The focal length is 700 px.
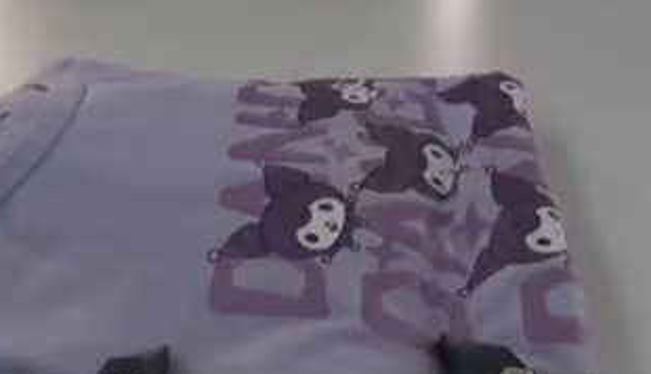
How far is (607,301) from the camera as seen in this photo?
0.821 feet

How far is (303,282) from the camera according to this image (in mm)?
233

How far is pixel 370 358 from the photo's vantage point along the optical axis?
0.679 feet

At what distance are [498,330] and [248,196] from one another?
0.353 ft

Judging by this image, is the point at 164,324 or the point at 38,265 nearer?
the point at 164,324

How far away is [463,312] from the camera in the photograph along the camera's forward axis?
0.728 feet

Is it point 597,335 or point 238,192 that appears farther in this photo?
point 238,192

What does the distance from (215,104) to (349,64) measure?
12.0 centimetres

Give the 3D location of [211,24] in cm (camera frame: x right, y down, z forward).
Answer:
(-7.9, -11.1, 47.9)

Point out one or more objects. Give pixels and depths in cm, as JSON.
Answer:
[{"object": "T-shirt", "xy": [221, 248], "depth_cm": 24.9}]

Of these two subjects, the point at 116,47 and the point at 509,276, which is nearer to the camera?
the point at 509,276

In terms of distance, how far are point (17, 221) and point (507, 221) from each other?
186 millimetres

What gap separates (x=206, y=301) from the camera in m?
0.231

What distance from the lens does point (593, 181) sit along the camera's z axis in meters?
0.307

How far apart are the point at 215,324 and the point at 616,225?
0.542ft

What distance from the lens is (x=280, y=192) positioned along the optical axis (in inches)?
10.62

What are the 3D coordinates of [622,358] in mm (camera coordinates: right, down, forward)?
(96, 56, 229)

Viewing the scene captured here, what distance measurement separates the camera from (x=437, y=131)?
29.5 centimetres
